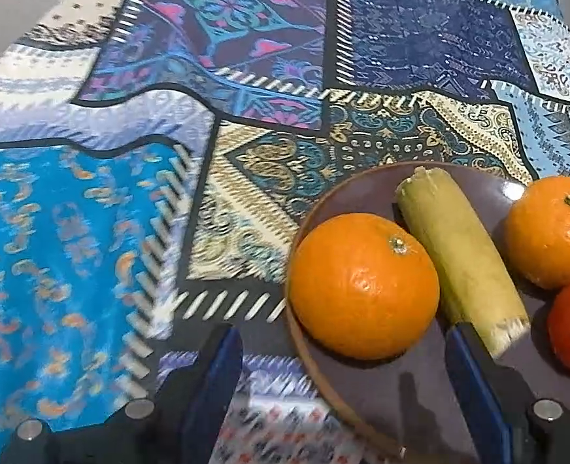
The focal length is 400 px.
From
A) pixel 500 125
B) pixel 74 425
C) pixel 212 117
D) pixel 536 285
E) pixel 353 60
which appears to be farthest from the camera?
pixel 353 60

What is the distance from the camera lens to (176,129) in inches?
8.97

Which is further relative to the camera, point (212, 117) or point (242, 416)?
point (212, 117)

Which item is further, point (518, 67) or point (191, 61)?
point (518, 67)

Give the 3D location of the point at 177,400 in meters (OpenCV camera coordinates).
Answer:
(-0.026, 0.039, 0.086)

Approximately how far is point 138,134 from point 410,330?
186 mm

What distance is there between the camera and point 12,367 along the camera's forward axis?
0.479 feet

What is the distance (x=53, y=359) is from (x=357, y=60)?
309 millimetres

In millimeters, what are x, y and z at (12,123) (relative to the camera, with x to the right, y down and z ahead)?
(-202, -75, 235)

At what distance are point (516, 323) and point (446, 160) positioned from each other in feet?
0.477

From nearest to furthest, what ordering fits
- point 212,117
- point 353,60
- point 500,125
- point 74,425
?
1. point 74,425
2. point 212,117
3. point 500,125
4. point 353,60

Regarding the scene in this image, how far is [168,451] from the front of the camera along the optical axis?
71 millimetres

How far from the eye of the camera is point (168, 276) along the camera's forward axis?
0.633ft

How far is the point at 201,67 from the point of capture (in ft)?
0.879

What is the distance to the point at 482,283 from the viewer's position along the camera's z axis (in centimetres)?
16.0

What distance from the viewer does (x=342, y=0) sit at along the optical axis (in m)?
0.364

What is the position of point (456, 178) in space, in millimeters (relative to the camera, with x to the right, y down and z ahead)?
(106, -33, 233)

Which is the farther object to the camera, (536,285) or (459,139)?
(459,139)

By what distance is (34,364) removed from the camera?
0.156 m

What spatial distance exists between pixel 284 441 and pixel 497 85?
32.7 cm

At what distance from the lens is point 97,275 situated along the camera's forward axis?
189 mm

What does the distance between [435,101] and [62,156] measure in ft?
0.879

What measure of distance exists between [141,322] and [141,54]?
7.94 inches
